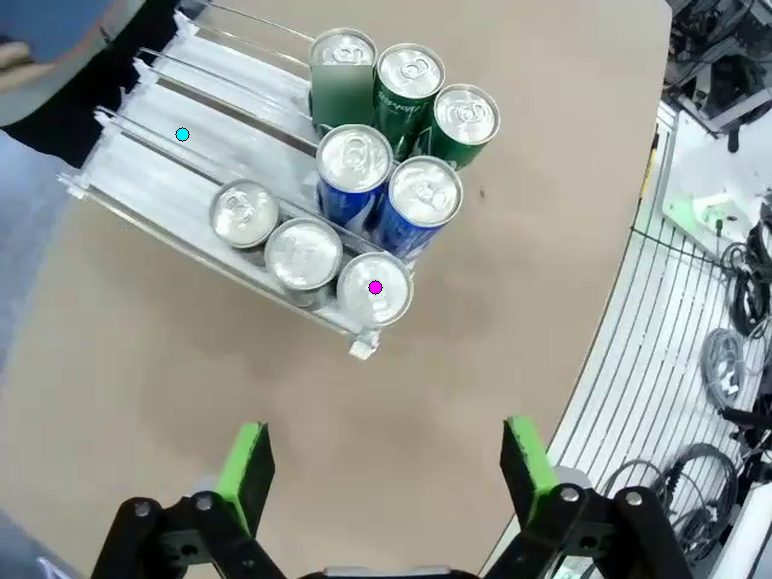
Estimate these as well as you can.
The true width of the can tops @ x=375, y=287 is 5.0 cm.
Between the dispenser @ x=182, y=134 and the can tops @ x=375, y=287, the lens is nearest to the can tops.
